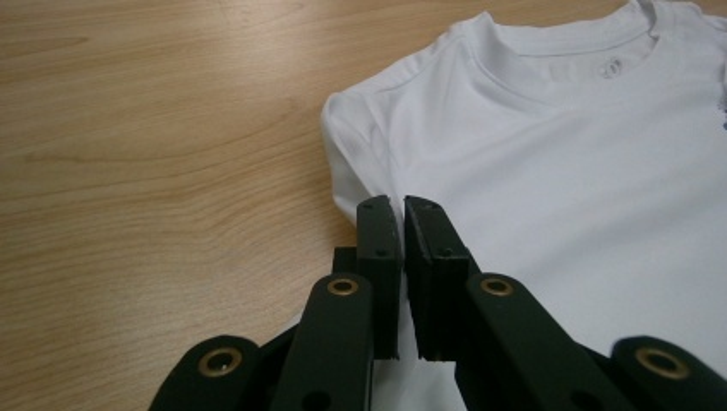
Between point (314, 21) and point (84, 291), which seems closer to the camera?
point (84, 291)

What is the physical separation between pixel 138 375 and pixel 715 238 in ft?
0.720

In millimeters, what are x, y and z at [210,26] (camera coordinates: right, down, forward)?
(-72, -84, 172)

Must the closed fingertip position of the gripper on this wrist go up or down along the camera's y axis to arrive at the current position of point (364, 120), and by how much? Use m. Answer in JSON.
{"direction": "up", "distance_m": 0.041}

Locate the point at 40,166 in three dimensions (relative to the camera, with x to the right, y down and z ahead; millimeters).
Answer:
(-112, -14, 128)

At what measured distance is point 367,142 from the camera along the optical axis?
133mm

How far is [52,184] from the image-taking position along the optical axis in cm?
12.6

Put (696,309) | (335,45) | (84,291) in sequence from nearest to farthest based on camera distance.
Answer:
1. (84,291)
2. (696,309)
3. (335,45)

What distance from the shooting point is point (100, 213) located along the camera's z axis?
0.405 ft

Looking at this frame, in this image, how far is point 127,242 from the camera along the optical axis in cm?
12.0

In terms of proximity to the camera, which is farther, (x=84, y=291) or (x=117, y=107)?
(x=117, y=107)

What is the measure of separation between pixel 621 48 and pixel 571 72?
0.046 metres

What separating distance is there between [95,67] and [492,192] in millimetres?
171

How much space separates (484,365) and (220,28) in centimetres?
17.8

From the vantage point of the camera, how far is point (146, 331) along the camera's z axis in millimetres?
109

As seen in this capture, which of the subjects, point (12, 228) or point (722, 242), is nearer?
point (12, 228)

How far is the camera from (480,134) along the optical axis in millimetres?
163

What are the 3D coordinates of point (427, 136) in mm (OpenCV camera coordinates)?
(27, -29, 157)

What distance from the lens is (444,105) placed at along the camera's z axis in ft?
0.547

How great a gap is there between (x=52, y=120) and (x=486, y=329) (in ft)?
0.540

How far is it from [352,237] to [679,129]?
17.8 centimetres

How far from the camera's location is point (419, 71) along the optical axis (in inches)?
6.83

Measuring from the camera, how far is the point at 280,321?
116mm

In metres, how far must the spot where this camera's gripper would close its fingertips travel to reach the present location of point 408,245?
0.020

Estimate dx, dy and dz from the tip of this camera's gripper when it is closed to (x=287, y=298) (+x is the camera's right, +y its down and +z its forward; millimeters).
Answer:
(-34, 22, 5)

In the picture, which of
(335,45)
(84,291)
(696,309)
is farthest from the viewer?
(335,45)

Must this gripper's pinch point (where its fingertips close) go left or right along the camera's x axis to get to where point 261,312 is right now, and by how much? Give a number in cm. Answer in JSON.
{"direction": "left", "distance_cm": 4.1}
